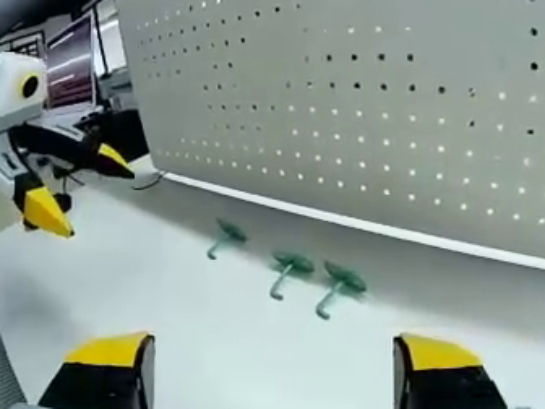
Operator: Camera distance of point (x=175, y=219)?
A: 0.648 m
B: 0.442 m
Robot: B
Operator: Camera distance of point (x=55, y=43)?
A: 0.788 m
B: 0.415 m
Robot: A
Operator: Camera distance of point (x=459, y=51)?
A: 0.108 m
B: 0.217 m
Robot: B
Operator: Camera distance of point (x=539, y=103)?
A: 0.099 m
B: 0.381 m
C: 0.194 m
D: 0.050 m
Robot: C
Operator: Camera distance of point (x=133, y=271)?
A: 0.639 m
B: 0.352 m
Robot: B
Operator: Camera distance of point (x=197, y=132)?
A: 0.894 m
B: 1.717 m
C: 0.465 m
Robot: C
